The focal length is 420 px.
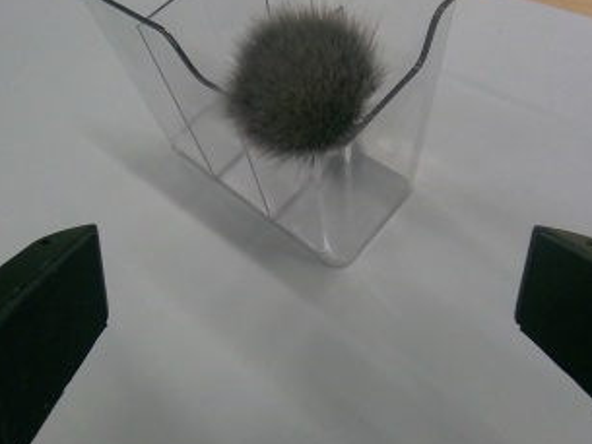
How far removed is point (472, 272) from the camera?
0.606ft

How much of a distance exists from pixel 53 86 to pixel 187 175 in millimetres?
140

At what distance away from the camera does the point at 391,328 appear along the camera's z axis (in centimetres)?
17.7

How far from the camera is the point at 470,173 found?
20.8cm

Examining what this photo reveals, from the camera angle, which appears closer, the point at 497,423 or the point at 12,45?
the point at 497,423

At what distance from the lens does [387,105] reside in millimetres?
124

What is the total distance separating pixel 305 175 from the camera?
0.141 m

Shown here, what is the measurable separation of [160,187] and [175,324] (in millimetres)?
79

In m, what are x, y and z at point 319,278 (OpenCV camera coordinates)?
(0.010, 0.025, 0.191)

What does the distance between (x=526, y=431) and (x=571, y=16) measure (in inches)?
9.05

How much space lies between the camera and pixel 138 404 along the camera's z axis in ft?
0.569

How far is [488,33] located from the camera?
0.253 metres

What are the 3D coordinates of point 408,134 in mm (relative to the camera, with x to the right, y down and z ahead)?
(40, -31, 155)

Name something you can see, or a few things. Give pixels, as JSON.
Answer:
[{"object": "clear plastic divided box", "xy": [344, 206]}]

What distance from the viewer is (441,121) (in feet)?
0.742

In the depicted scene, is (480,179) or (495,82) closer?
(480,179)

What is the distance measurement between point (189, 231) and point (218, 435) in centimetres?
9.5

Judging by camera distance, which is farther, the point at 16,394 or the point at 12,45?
the point at 12,45
